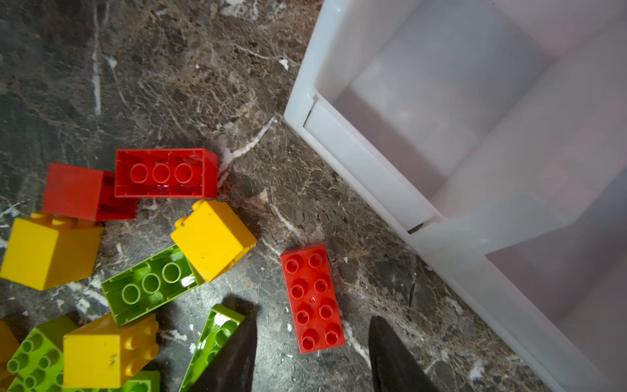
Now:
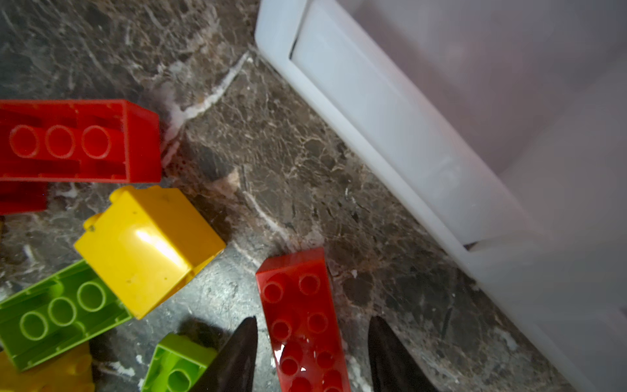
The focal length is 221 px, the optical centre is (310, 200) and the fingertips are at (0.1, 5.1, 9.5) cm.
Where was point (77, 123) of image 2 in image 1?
[172, 162]
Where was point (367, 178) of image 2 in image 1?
[352, 194]
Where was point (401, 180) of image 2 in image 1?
[370, 194]
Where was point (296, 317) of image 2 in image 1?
[307, 283]
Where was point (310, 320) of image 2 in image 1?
[315, 285]
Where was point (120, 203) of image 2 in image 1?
[200, 209]
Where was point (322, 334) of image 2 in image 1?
[324, 294]
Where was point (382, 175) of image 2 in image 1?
[360, 192]
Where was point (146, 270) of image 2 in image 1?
[214, 250]
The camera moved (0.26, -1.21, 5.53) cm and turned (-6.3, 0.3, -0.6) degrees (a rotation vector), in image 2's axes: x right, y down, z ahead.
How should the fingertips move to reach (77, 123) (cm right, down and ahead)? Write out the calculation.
Match in image 1: (172, 162)
Lens distortion: small
Corrected for the turn = (172, 162) rotated by (6.3, -0.3, 0.6) degrees = (167, 135)
Shift in x = 167 - 77 = 90 px
Pixels from centre = 167 - 310 = -143 px
Depth = (focal length * move right - pixels from centre * move ahead) / shift = (221 * 0.26 - (-143) * 5.53) / 90 = (57.46 - (-790.79)) / 90 = 848.25 / 90 = 9.4 cm
Right of the camera: about -10.0 cm
Down from the camera: about -3.1 cm
Offset = (right, down, depth) - fingertips = (-10.0, -3.1, 9.4) - (0.1, 5.1, 9.5) = (-10.1, -8.2, -0.1) cm
Is that point where the fingertips would close? no
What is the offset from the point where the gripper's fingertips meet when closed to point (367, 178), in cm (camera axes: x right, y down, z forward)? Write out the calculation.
Match in image 1: (352, 194)
Lens distortion: small
Corrected for the turn = (352, 194) rotated by (6.3, -0.3, 0.6) degrees = (351, 170)
Shift in x = 351 - 367 = -16 px
Pixels from centre = 351 - 310 = 41 px
Depth = (focal length * move right - pixels from centre * move ahead) / shift = (221 * 0.26 - 41 * 5.53) / (-16) = (57.46 - 226.73) / (-16) = -169.27 / (-16) = 10.6 cm
Right of the camera = (x - centre x) * depth / focal length = (367 - 310) * 10.6 / 221 = 2.7 cm
Down from the camera = (y - centre y) * depth / focal length = (178 - 200) * 10.6 / 221 = -1.1 cm
Offset = (right, down, depth) - fingertips = (2.7, -1.1, 10.6) - (0.1, 5.1, 9.5) = (2.6, -6.2, 1.1) cm
Is that point where the fingertips would close? no
